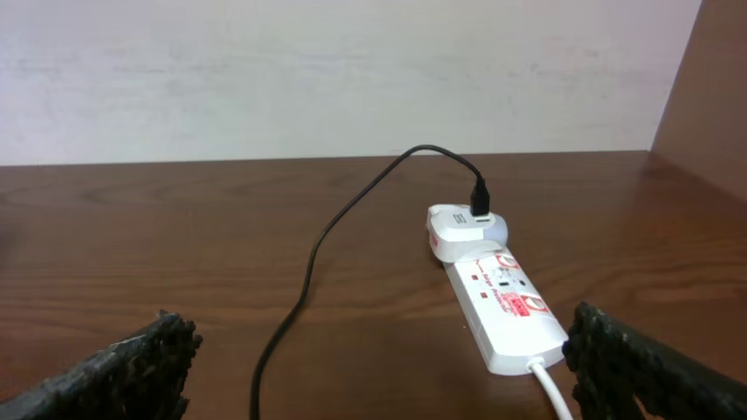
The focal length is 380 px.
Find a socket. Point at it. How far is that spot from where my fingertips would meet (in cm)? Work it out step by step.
Where the fingertips would meet: at (369, 347), depth ≈ 9.5 cm
Socket: at (502, 296), depth ≈ 31.0 cm
Forward = object depth - fingertip depth = 31.0 - 9.5 = 21.5 cm
Right of the fingertips ≈ 10.9 cm
Down from the fingertips ≈ 3.8 cm
Total distance = √(forward² + right² + down²) = √(21.5² + 10.9² + 3.8²) = 24.4 cm
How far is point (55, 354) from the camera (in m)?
0.29
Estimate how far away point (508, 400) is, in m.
0.26
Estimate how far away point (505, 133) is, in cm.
63.7
